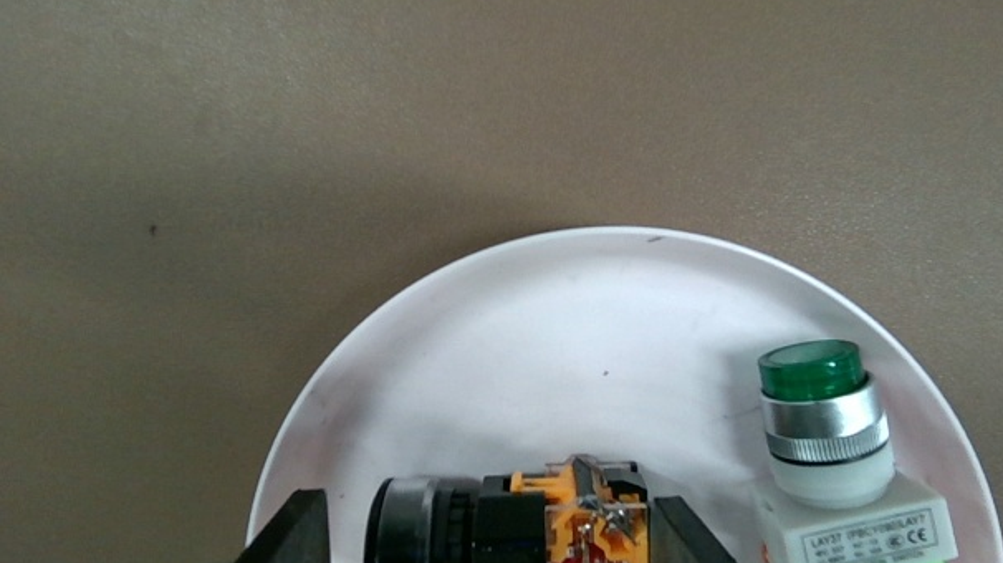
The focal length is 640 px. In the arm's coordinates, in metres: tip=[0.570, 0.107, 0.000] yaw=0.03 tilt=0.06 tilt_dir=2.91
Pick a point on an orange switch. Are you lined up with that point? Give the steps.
Orange switch: at (532, 558)
Spot straight below the gripper: (494, 509)
Offset right in the picture ~ 0.011 m
Offset up in the picture ~ 0.001 m
Picture right, in the arm's axes = (cos(yaw), sin(yaw)) = (cos(0.03), sin(0.03)) = (1.000, 0.030)
Picture up, in the arm's axes = (-sin(yaw), cos(yaw)) = (-0.030, 1.000)
Move = offset right * picture right + offset up * picture up = 0.011 * (1.000, 0.030) + 0.001 * (-0.030, 1.000) = (0.011, 0.001) m
Target = tip + move = (0.570, 0.107) + (0.011, 0.001) = (0.581, 0.108) m
Distance to move = sqrt(0.011**2 + 0.001**2) = 0.011 m
Lined up (within 0.02 m)? 0.011 < 0.02, so yes
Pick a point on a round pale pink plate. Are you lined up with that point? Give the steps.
Round pale pink plate: at (545, 341)
Spot straight below the gripper: (494, 509)
Offset right in the picture ~ 0.013 m
Offset up in the picture ~ 0.042 m
Picture right, in the arm's axes = (cos(yaw), sin(yaw)) = (cos(0.03), sin(0.03)) = (1.000, 0.030)
Picture up, in the arm's axes = (-sin(yaw), cos(yaw)) = (-0.030, 1.000)
Move = offset right * picture right + offset up * picture up = 0.013 * (1.000, 0.030) + 0.042 * (-0.030, 1.000) = (0.012, 0.042) m
Target = tip + move = (0.570, 0.107) + (0.012, 0.042) = (0.582, 0.149) m
Distance to move = sqrt(0.012**2 + 0.042**2) = 0.044 m
Lined up (within 0.02 m)? 0.044 >= 0.02, so no
